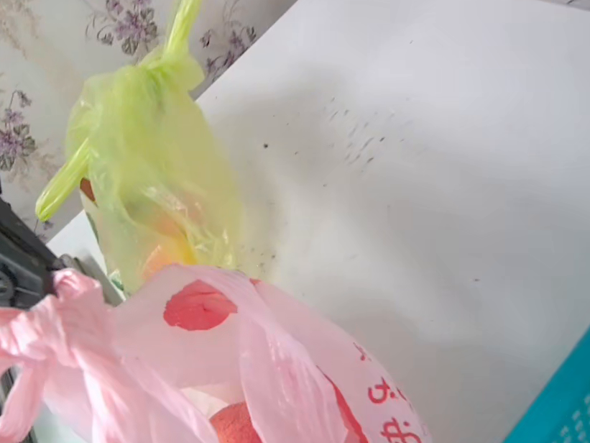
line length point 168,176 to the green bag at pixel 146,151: 2.9 cm
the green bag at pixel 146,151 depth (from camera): 41.3 cm
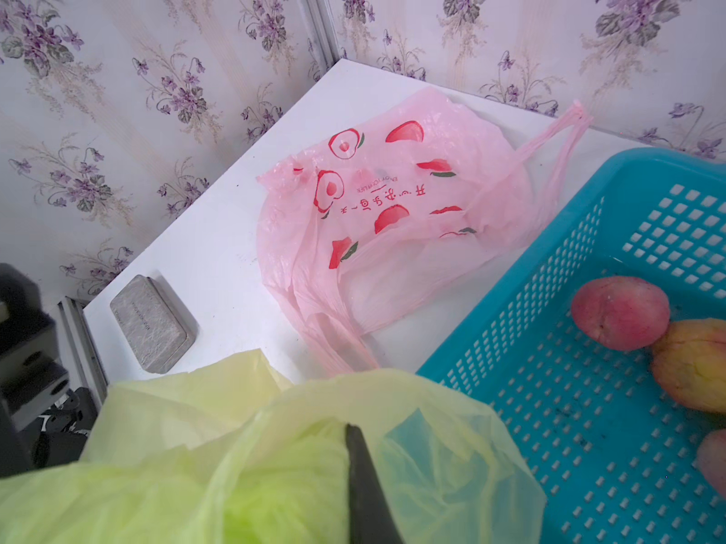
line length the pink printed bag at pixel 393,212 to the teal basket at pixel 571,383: 27.3 cm
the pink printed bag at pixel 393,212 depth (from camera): 44.5 cm
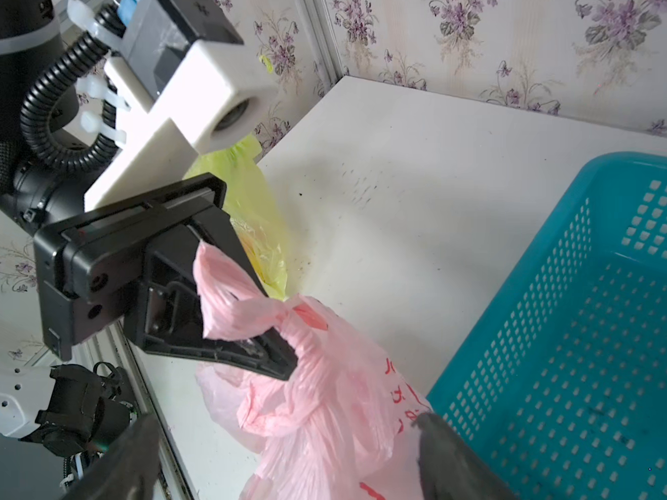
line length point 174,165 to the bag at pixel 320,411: 12.1 cm
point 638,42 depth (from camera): 47.8 cm
